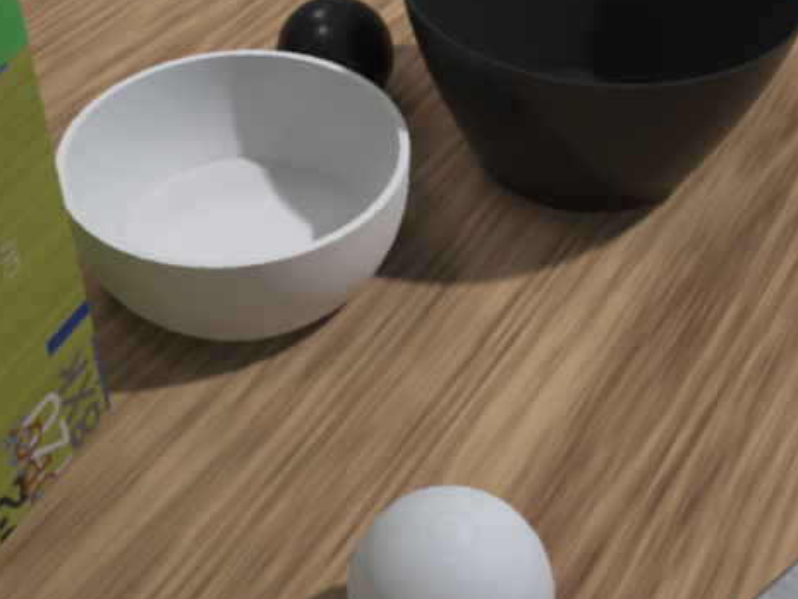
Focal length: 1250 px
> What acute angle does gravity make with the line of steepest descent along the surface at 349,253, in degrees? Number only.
2
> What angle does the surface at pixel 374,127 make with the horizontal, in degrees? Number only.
85
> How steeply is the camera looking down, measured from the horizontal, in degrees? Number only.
45
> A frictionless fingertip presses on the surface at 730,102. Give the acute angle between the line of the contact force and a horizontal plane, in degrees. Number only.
16
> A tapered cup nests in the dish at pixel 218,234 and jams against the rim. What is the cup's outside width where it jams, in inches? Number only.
3.6
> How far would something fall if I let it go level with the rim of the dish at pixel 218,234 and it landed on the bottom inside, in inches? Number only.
1.3
